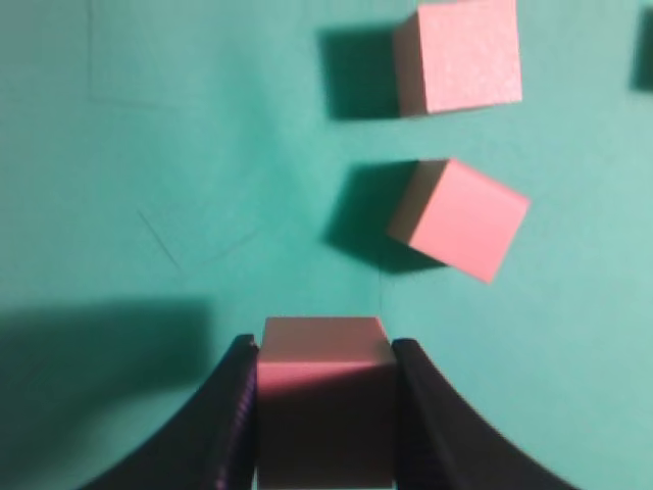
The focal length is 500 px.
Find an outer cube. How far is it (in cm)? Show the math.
Position in the image: (324, 368)
Edge pixels: (258, 403), (393, 403)
Apparent size = 393 - 258 = 135 px
Real size ~ 2.8 cm
Depth = focal length * real size / apparent size = 500 * 2.8 / 135 = 10.4 cm
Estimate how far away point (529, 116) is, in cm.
18.7
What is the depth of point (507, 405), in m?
0.102
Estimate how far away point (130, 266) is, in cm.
17.3
